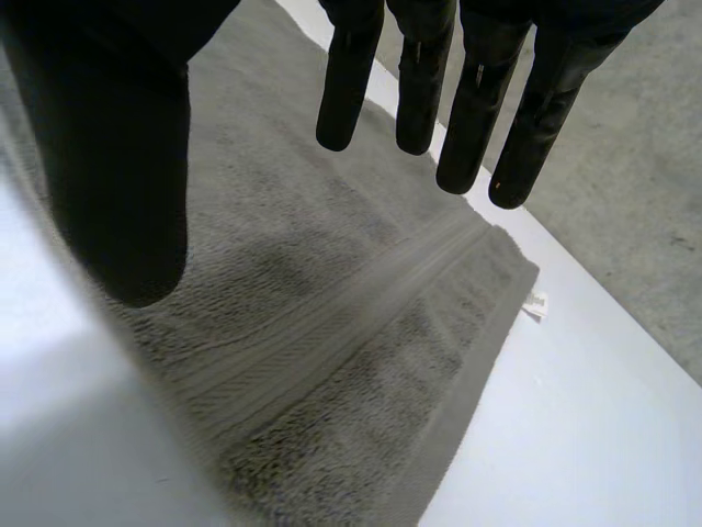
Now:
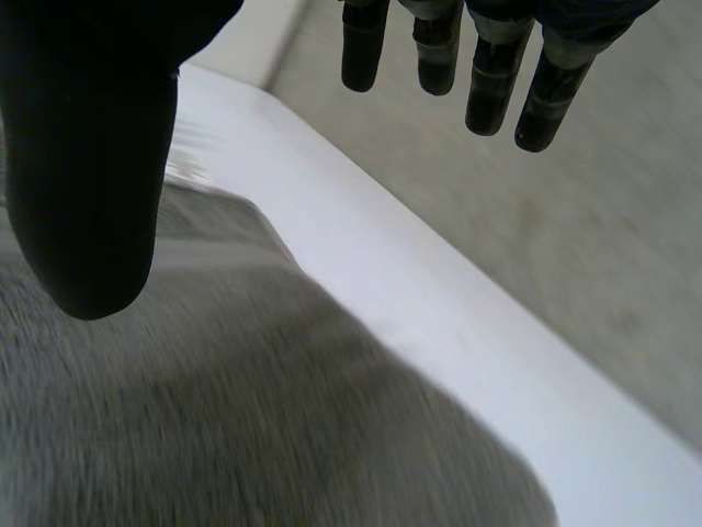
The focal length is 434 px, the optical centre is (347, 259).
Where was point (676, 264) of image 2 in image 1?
[590, 96]
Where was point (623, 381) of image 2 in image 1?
[532, 204]
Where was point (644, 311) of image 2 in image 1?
[558, 141]
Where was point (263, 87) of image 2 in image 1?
out of view
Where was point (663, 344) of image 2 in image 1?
[568, 170]
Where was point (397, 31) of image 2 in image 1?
out of view
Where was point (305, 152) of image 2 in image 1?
out of view
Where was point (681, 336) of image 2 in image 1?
[583, 163]
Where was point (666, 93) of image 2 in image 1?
out of view
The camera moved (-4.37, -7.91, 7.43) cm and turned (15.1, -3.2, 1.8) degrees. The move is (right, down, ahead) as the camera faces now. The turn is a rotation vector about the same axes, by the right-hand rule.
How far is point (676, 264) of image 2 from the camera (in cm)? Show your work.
In image 1: (590, 96)
Lens distortion: small
Corrected for the turn = (590, 96) rotated by (-15.1, 3.2, -1.8) degrees = (603, 207)
Disparity in x = 603 - 676 = -73 px
Pixels from centre = 603 - 347 = 256 px
Depth = (focal length × move right - pixels from centre × move ahead) / disparity = (434 × (-4.37) - 256 × 7.43) / (-73) = (-1896.58 - 1902.08) / (-73) = -3798.66 / (-73) = 52.0 cm
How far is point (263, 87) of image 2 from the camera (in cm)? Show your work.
In image 1: out of view, so can't triangulate
Depth ≈ 90.0 cm
